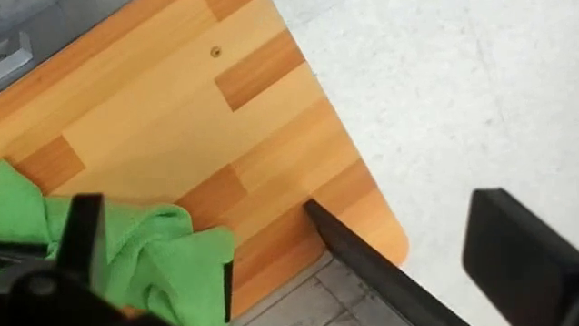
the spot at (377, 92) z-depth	1098 millimetres
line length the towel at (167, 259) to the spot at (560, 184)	1019 millimetres
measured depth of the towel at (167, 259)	430 millimetres
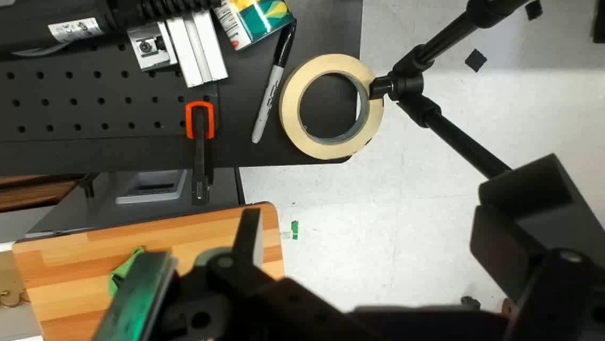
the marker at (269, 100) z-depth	397 millimetres
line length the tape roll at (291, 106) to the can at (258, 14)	92 millimetres
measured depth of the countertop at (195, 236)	618 millimetres
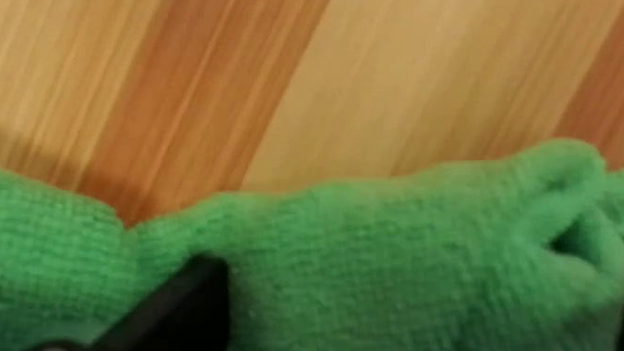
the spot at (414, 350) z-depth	129 millimetres
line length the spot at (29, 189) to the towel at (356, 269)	64 millimetres
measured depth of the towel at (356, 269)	129 millimetres
